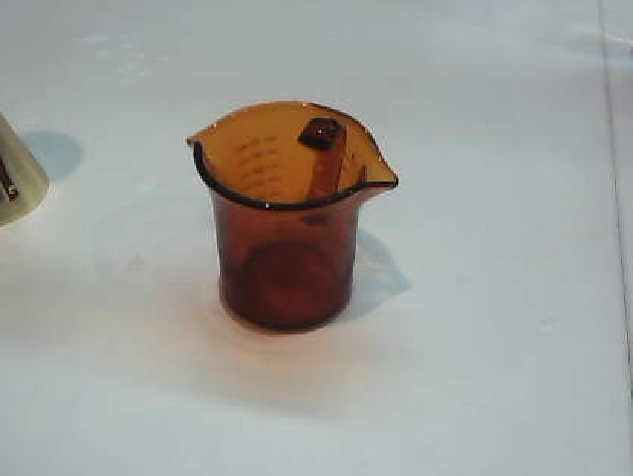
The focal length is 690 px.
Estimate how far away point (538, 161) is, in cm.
31.9
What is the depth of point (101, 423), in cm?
22.7
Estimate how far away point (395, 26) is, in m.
0.409
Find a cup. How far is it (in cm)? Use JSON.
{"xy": [288, 216], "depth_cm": 21.2}
